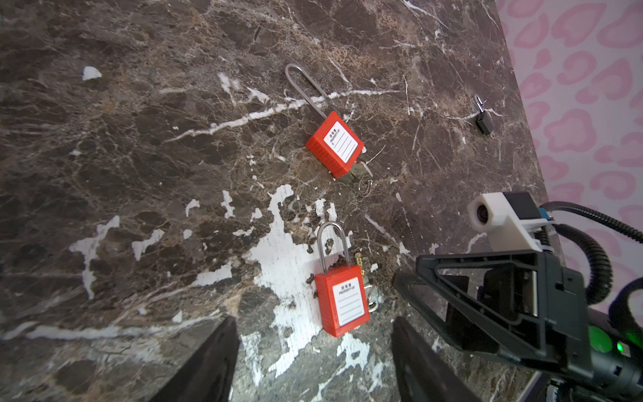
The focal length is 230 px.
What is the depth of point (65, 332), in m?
0.12
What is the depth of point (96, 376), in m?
0.13
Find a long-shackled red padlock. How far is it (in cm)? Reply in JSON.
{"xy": [340, 283], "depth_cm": 18.8}
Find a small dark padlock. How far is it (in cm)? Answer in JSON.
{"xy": [483, 119], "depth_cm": 38.1}
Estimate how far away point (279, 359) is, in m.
0.18
